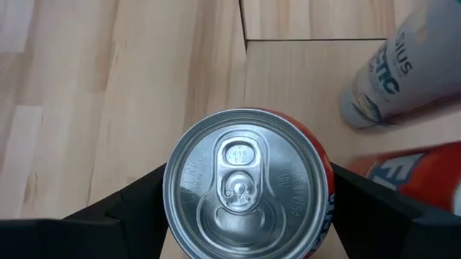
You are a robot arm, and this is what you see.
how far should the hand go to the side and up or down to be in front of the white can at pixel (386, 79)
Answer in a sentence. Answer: To line the gripper up with the white can at pixel (386, 79), it should move 7.7 centimetres right and 3.7 centimetres up.
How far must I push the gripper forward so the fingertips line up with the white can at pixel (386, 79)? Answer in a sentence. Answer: In the gripper's forward direction, the gap from the tips to the white can at pixel (386, 79) measures 3.5 centimetres.
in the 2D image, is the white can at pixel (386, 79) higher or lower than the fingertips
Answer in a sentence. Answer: In the 2D image, the white can at pixel (386, 79) appears higher than the fingertips.
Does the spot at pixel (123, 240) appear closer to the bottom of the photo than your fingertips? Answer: Yes.
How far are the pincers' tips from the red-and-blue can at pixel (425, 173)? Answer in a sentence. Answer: The gap between the jaw tips and the red-and-blue can at pixel (425, 173) is about 7.4 centimetres.
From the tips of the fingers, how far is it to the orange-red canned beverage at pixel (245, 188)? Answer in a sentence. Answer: From the end effector fingertips to the orange-red canned beverage at pixel (245, 188) it is 3.2 centimetres.
